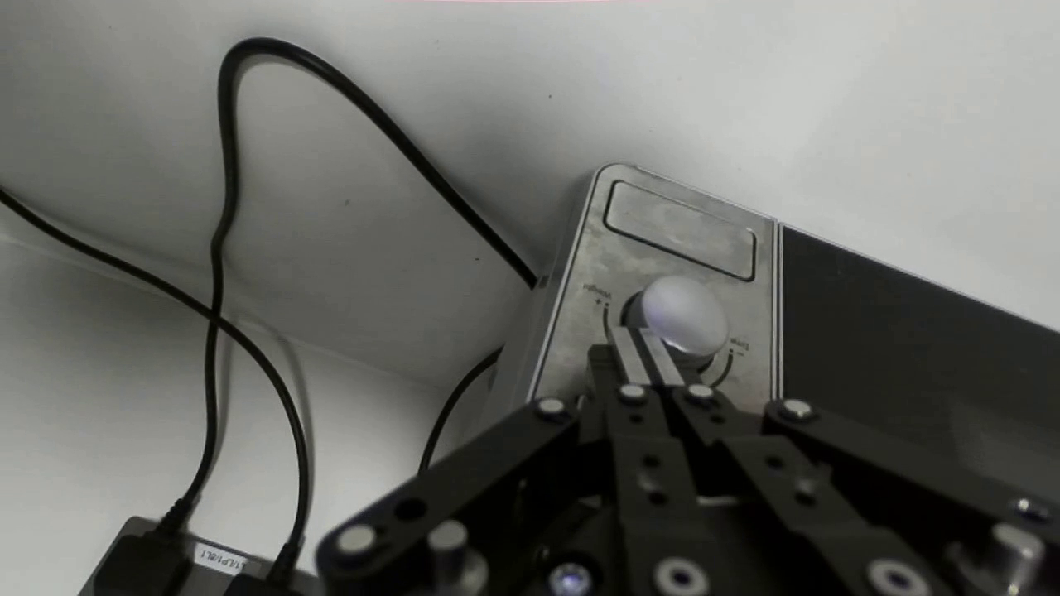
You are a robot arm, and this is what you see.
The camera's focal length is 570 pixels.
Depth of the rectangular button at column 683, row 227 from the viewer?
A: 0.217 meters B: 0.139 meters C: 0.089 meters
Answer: A
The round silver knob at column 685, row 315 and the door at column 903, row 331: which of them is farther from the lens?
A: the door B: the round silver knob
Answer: A
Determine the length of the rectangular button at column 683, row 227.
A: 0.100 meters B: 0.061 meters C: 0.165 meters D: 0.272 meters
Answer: B
